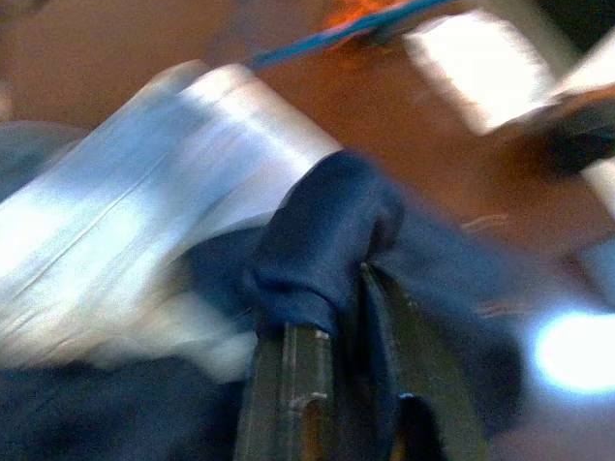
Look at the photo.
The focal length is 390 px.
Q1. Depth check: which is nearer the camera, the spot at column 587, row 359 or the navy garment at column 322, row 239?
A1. The navy garment at column 322, row 239.

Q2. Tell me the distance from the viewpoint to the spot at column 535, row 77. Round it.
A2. 46 cm.

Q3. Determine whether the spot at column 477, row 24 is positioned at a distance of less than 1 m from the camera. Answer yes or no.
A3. Yes.

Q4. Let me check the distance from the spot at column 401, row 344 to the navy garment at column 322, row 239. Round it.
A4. 3 cm.

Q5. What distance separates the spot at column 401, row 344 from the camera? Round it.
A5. 7 cm.

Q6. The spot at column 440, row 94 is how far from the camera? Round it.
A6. 40 cm.

